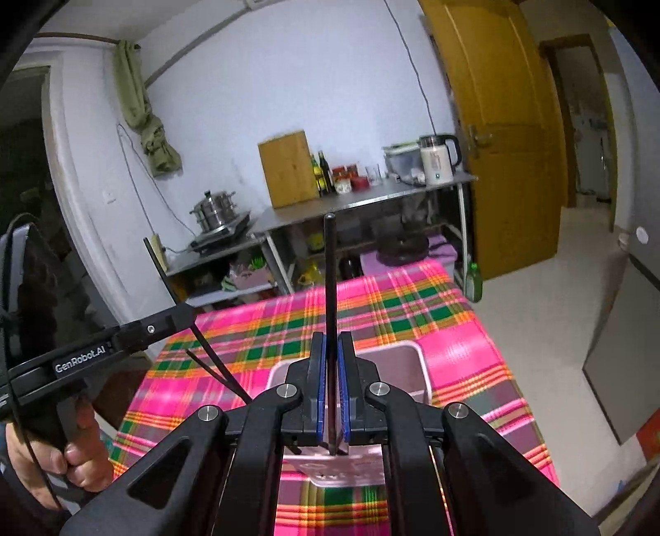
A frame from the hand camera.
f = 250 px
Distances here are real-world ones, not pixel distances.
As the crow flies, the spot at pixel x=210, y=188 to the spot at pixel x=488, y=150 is 1.77m.
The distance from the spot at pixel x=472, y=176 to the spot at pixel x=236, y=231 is 1.29m.
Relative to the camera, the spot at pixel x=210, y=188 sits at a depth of 1.56m.
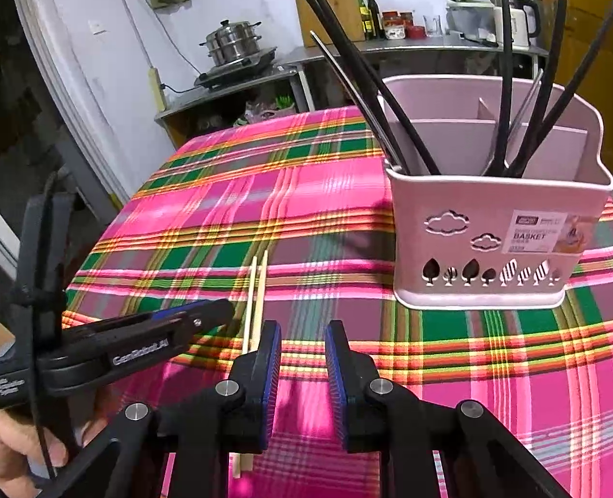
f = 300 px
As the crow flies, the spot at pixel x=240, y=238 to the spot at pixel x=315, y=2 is 0.25m.
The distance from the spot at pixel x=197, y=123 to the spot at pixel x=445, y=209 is 1.53m.
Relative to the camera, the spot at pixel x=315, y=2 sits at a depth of 0.12m.
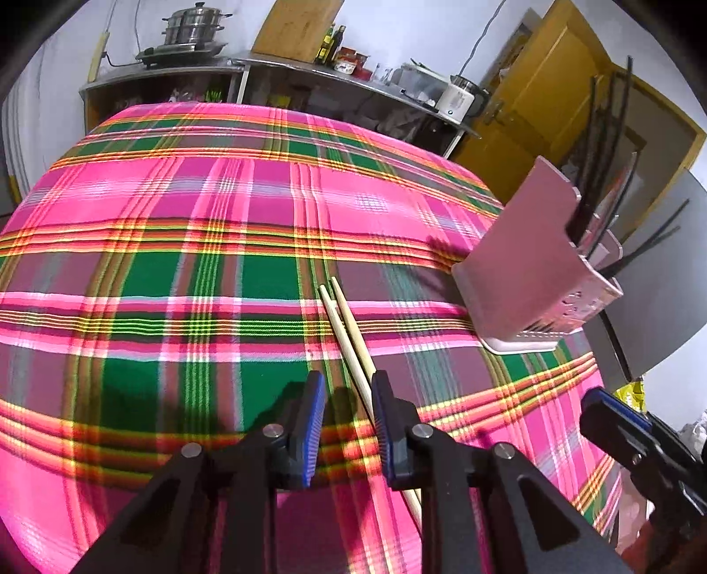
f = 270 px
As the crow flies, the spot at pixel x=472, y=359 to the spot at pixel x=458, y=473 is 0.15m.
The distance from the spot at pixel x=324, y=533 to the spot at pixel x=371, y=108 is 1.62m.
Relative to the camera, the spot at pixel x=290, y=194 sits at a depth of 0.22m.
